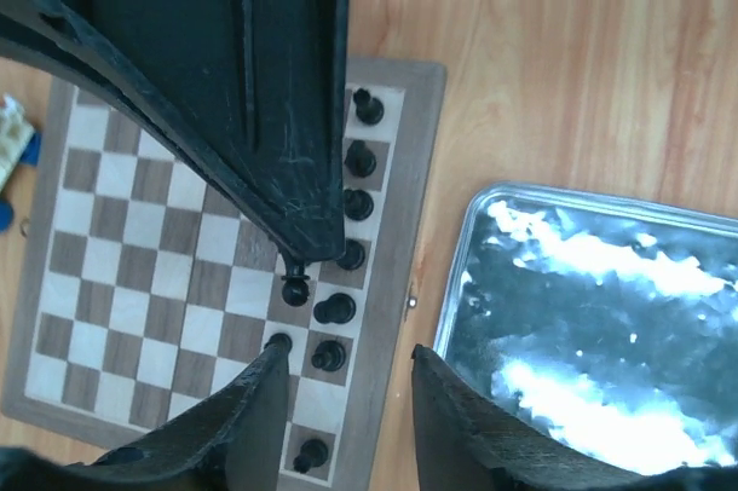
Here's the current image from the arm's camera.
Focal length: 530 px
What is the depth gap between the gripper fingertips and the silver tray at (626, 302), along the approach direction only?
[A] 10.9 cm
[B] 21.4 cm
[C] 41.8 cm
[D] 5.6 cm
A
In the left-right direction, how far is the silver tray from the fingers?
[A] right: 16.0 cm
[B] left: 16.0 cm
A
